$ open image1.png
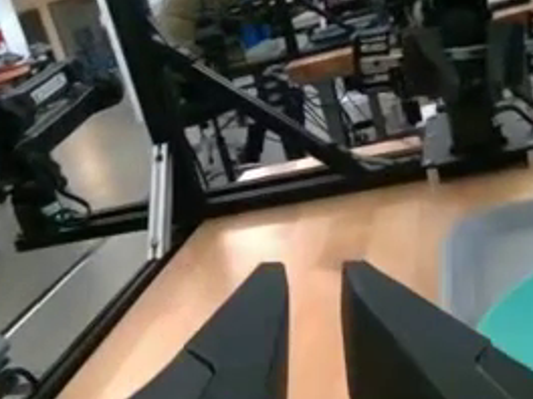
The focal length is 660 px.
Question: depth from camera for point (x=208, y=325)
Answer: 7.8 cm.

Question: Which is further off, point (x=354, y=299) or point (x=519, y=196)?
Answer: Point (x=519, y=196).

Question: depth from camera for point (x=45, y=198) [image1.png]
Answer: 85.9 cm.

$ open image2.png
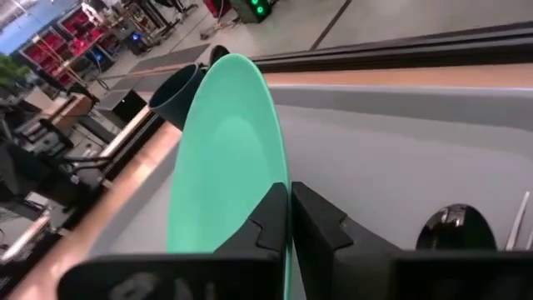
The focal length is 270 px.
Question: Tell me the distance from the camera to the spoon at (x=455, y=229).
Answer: 15.1 cm.

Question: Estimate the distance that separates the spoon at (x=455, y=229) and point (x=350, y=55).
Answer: 22.5 cm.

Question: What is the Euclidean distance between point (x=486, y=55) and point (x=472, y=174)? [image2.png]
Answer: 10.7 cm.

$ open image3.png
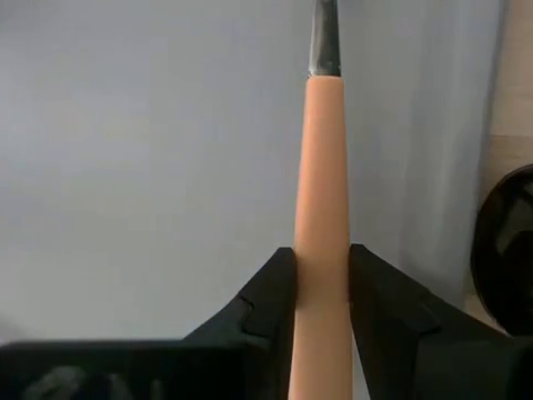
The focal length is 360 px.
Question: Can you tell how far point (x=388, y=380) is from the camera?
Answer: 7.1 cm.

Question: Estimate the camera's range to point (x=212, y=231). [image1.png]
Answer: 77.1 cm.

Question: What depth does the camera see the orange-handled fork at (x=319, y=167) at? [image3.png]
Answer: 9.6 cm.

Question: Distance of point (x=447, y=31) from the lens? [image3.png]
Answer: 10.3 cm.

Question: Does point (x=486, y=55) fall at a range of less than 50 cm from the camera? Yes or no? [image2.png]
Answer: Yes.

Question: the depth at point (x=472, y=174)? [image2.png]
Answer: 17.9 cm.

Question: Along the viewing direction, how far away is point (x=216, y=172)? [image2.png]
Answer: 19.8 cm.

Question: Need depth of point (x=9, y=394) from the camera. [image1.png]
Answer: 49.7 cm.

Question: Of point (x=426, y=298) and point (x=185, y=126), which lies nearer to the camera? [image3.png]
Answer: Point (x=426, y=298).

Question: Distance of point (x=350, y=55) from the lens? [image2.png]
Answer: 31.5 cm.

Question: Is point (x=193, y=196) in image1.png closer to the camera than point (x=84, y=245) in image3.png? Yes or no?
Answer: No.

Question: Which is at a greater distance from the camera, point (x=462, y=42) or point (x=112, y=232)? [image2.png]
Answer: Point (x=112, y=232).

